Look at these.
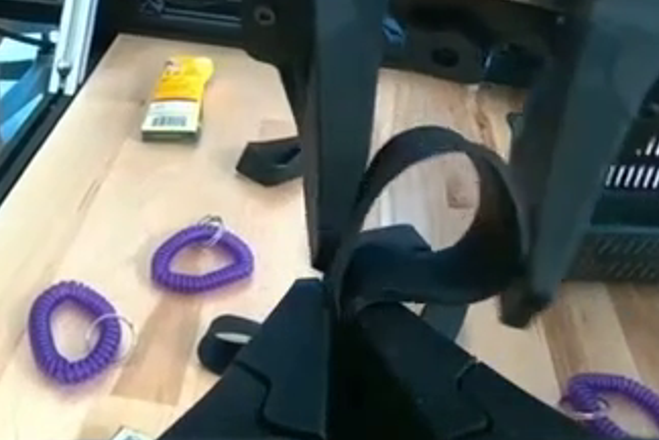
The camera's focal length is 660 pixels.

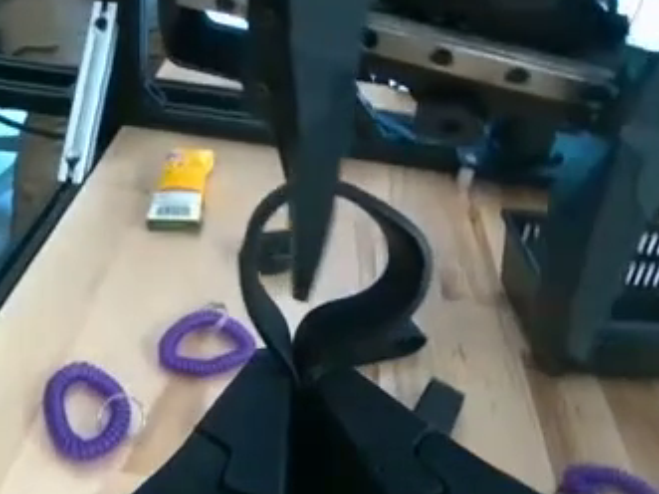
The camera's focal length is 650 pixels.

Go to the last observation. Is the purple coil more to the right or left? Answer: left
